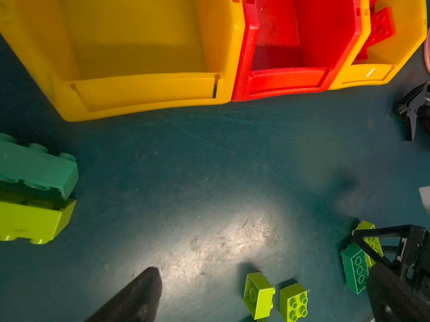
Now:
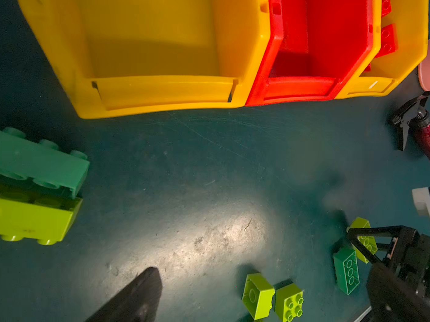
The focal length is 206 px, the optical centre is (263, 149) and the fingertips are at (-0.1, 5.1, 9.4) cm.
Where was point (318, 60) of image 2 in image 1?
[309, 51]
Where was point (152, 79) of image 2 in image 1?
[131, 79]
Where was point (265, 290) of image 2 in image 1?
[264, 289]
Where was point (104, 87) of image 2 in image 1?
[83, 89]
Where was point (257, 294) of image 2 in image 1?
[257, 293]
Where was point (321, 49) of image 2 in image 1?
[311, 40]
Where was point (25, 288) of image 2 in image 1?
[24, 287]
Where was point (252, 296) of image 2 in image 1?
[252, 295]
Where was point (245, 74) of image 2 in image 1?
[226, 67]
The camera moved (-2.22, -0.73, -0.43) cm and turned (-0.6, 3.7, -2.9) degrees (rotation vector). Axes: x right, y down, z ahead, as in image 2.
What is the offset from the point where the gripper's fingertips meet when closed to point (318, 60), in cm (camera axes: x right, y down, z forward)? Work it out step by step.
In image 1: (309, 51)
Lens distortion: small
With the camera's turn undone = (309, 51) rotated by (0.6, -3.7, 2.9) degrees = (300, 52)
Shift in x = 300 − 318 = -18 px
Pixels from centre = 300 − 263 = 37 px
Depth = (focal length × move right − pixels from centre × move ahead) ÷ shift = (206 × (-2.22) − 37 × (-0.43)) ÷ (-18) = (-457.32 − (-15.91)) ÷ (-18) = -441.41 ÷ (-18) = 24.5 cm
Right of the camera ≈ 6.6 cm
Down from the camera ≈ -10.0 cm
Offset = (right, down, depth) − fingertips = (6.6, -10.0, 24.5) − (-0.1, 5.1, 9.4) = (6.7, -15.1, 15.1) cm
Is that point where the fingertips would close? no
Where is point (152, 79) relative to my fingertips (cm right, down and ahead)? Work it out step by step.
In image 1: (131, 79)
Lens distortion: small
With the camera's turn undone = (131, 79) rotated by (0.6, -3.7, 2.9) degrees = (115, 66)
Shift in x = 115 − 152 = -37 px
Pixels from centre = 115 − 263 = -148 px
Depth = (focal length × move right − pixels from centre × move ahead) ÷ shift = (206 × (-2.22) − (-148) × (-0.43)) ÷ (-37) = (-457.32 − 63.64) ÷ (-37) = -520.96 ÷ (-37) = 14.1 cm
Right of the camera ≈ -7.6 cm
Down from the camera ≈ -4.5 cm
Offset = (right, down, depth) − fingertips = (-7.6, -4.5, 14.1) − (-0.1, 5.1, 9.4) = (-7.5, -9.6, 4.7) cm
Is that point where the fingertips would close? no
